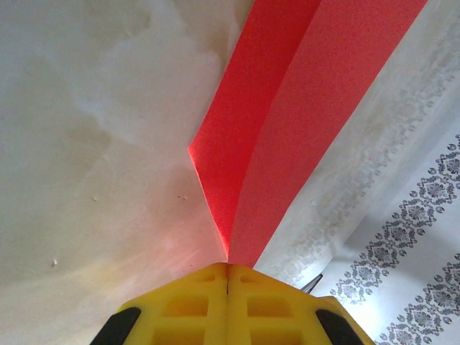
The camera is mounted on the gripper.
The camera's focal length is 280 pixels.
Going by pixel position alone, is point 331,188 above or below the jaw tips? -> In the shot, point 331,188 is above the jaw tips.
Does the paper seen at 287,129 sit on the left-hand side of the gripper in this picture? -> No
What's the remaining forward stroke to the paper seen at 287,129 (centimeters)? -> The paper seen at 287,129: 3.8 centimeters.
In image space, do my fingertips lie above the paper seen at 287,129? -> No.
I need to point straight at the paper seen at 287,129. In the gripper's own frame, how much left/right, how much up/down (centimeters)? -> Move the gripper 2.3 centimeters to the right and 3.9 centimeters up.
